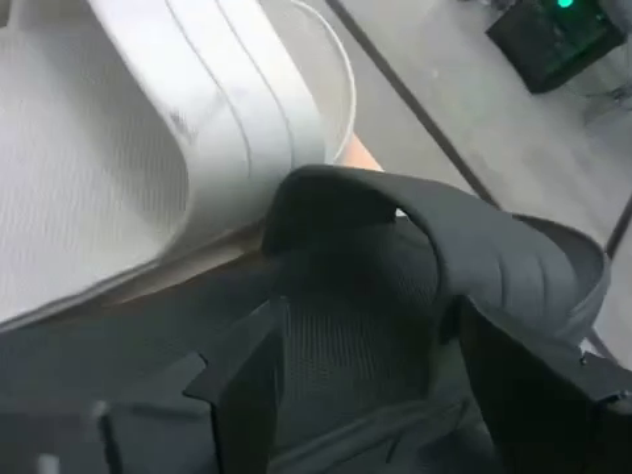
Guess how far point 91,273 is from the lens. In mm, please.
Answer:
129 mm
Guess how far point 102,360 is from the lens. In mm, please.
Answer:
119 mm
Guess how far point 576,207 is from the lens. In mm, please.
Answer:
2113 mm
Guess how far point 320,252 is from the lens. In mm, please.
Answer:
154 mm
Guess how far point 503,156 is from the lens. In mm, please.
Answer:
2000 mm
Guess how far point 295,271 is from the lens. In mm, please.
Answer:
149 mm
